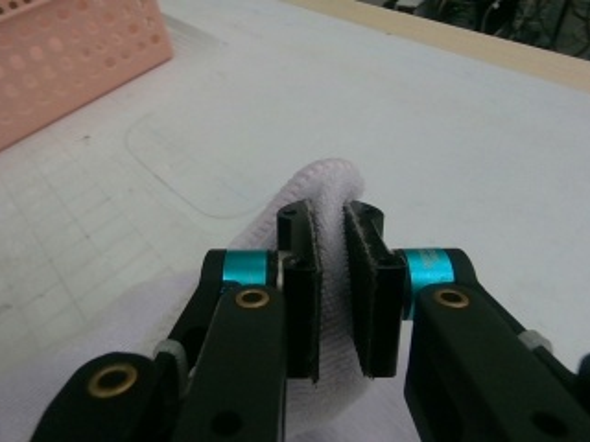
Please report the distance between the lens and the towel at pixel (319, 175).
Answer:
approximately 13.1 centimetres
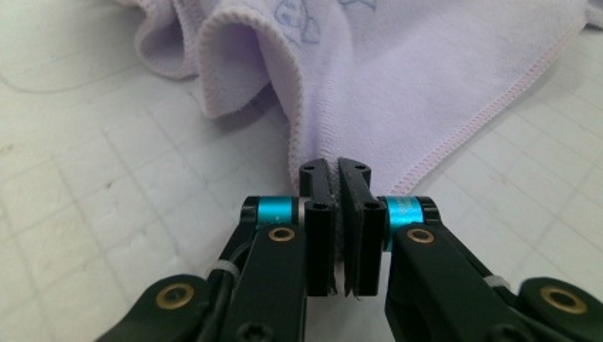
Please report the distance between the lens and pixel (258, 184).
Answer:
approximately 11.8 centimetres
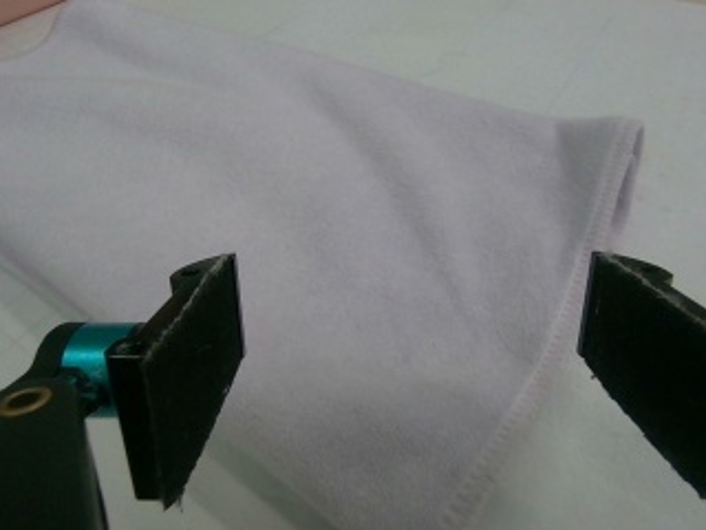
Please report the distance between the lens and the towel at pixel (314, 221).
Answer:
approximately 21.1 centimetres
